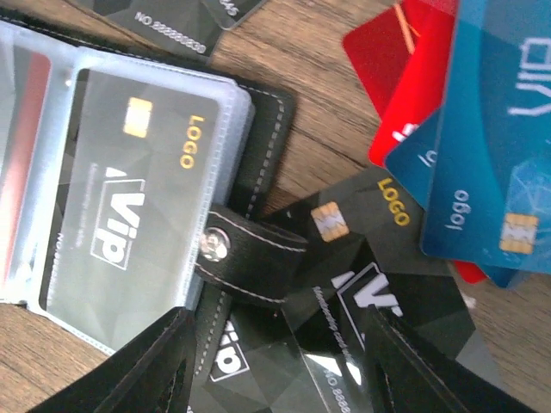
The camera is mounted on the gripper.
If the two vertical halves of the frame changed places, would the black VIP card at column 181, row 26 be found to the left of the centre line?
=> no
Suppose two copies of the red VIP card at column 380, row 46 slid sideways at the same speed in opposite directions. Which way, left or right, is the one that exits the photo last going?
=> left
With pixel x growing to the right, is the x of the black VIP card at column 181, row 26 minus the x of the red VIP card at column 380, row 46 negative or positive?
=> negative
